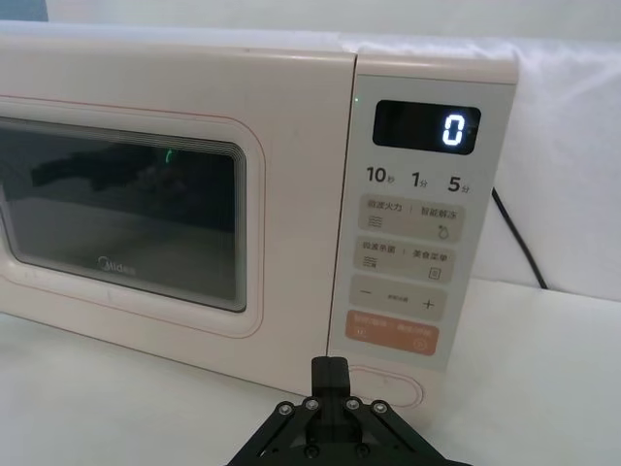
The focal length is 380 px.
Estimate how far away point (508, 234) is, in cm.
50.0
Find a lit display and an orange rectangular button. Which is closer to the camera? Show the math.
Lit display: at (427, 127), depth ≈ 19.9 cm
Orange rectangular button: at (392, 334), depth ≈ 24.9 cm
Compare the depths: 19.9 < 24.9
Answer: lit display
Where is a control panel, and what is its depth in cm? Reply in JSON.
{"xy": [412, 223], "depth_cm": 21.9}
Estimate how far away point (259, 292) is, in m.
0.27
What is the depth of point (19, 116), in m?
0.27
